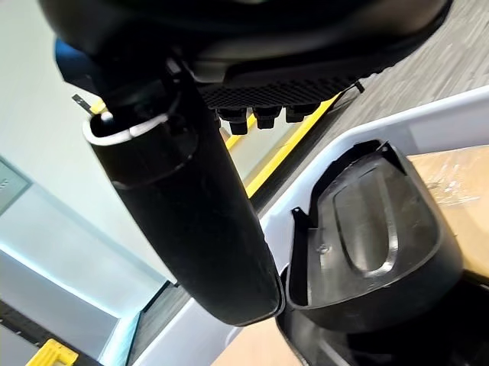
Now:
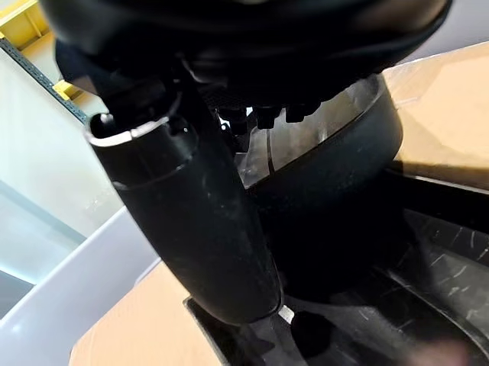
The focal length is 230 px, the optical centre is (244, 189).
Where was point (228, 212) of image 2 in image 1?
on the gripper
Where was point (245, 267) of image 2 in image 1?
on the gripper
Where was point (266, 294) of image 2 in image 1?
on the gripper
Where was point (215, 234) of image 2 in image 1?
on the gripper
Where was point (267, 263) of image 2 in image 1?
on the gripper
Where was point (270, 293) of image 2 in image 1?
on the gripper
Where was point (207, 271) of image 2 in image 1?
on the gripper
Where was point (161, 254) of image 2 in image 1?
on the gripper
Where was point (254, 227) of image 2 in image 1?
on the gripper
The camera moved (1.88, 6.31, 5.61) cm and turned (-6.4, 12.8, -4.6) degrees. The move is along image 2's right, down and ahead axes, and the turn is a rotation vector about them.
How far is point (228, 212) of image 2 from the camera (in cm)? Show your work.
In image 1: it moves with the camera, so can't triangulate
Estimated depth ≈ 6.2 cm
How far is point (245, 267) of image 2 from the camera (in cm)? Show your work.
In image 1: it moves with the camera, so can't triangulate
Estimated depth ≈ 6.9 cm
